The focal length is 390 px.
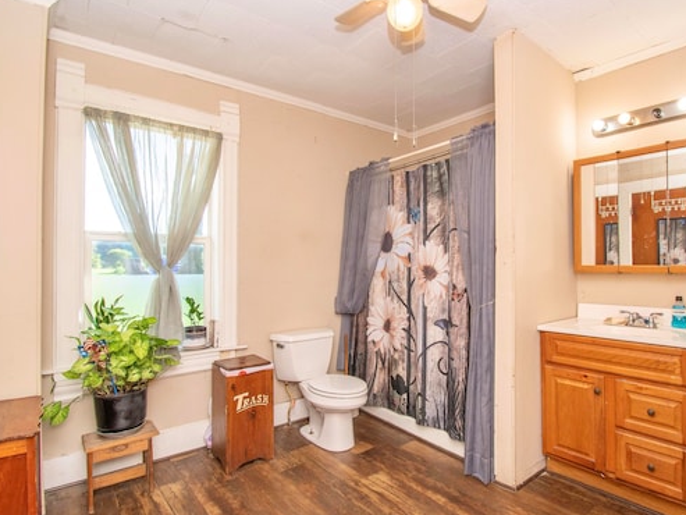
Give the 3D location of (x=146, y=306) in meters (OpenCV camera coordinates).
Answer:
(-1.20, 0.31, 2.54)

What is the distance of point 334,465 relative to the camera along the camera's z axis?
2338 millimetres

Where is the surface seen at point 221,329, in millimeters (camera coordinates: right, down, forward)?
(-811, 495, 2744)

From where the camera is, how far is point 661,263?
6.74ft

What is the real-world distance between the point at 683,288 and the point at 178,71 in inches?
132

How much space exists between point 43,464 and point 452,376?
2.30 m

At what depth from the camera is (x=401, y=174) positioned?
2.82 meters

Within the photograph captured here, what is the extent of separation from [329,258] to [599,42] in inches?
91.3

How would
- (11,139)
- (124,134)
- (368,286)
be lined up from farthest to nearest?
(368,286)
(124,134)
(11,139)

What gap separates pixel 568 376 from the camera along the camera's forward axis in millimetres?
2012

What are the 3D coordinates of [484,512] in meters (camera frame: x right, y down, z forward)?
(0.70, 1.25, 1.80)

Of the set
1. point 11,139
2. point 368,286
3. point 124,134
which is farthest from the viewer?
point 368,286

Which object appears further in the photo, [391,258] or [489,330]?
[391,258]

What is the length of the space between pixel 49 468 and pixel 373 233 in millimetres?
2357

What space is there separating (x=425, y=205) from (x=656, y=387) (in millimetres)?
1630

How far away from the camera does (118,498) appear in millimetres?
2105

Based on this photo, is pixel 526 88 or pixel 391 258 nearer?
pixel 526 88

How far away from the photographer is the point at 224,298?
2751 millimetres

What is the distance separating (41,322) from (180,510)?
1.15 m

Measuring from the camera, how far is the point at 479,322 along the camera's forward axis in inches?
84.9

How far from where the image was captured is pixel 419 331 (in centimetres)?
260

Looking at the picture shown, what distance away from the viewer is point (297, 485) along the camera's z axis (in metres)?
2.15

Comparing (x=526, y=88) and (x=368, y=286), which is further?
(x=368, y=286)
